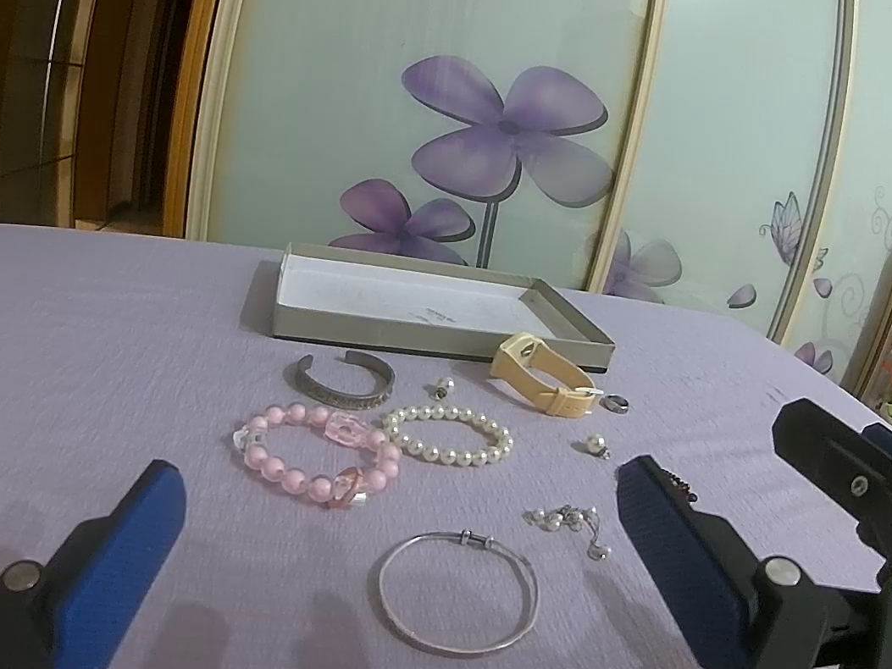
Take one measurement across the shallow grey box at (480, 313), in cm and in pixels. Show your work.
Real span ~ 31.3 cm
Edge pixels: (277, 288), (599, 329)
Span in pixels = sqrt((599 - 277)**2 + (329 - 288)**2) = 325 px
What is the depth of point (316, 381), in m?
0.344
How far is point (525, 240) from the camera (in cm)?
103.3
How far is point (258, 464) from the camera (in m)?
0.245
